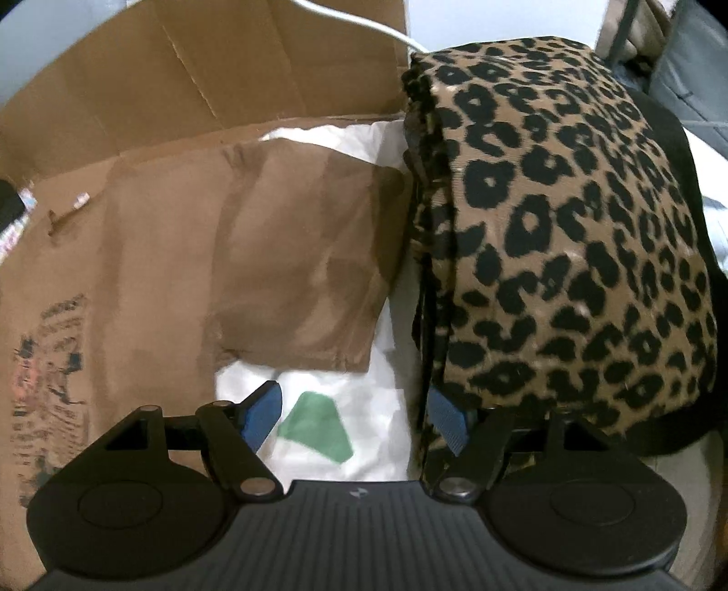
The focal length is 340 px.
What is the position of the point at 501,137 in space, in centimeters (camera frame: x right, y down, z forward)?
(6.4, -7.9, 13.2)

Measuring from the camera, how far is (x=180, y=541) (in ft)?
0.126

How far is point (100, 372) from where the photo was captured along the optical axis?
237 mm

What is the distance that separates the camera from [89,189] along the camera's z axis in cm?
37.7

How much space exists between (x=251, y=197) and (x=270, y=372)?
0.483 feet

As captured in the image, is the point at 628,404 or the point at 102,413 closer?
the point at 628,404

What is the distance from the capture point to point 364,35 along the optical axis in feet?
0.764

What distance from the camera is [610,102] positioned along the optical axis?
0.154 metres

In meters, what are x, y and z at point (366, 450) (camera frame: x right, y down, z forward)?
(0.003, 0.092, 0.207)

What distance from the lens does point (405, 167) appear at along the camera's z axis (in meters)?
0.271

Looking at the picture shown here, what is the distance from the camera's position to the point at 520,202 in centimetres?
12.7

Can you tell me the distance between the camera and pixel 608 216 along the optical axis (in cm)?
12.2

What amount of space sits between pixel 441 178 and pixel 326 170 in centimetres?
15.9

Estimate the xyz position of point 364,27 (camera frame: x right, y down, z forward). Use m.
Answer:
(0.002, -0.252, 0.223)

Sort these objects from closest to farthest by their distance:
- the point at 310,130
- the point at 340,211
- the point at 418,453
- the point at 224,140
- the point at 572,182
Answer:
1. the point at 572,182
2. the point at 418,453
3. the point at 340,211
4. the point at 310,130
5. the point at 224,140

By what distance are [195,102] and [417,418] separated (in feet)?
1.333

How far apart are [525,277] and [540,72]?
0.511 ft

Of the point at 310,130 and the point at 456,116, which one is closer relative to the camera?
the point at 456,116

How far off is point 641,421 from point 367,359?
0.173m

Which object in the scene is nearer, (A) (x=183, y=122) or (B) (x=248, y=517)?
(B) (x=248, y=517)

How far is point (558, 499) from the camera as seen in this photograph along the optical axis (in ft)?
0.156

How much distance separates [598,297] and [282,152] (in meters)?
0.265

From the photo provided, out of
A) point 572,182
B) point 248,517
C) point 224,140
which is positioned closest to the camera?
point 248,517
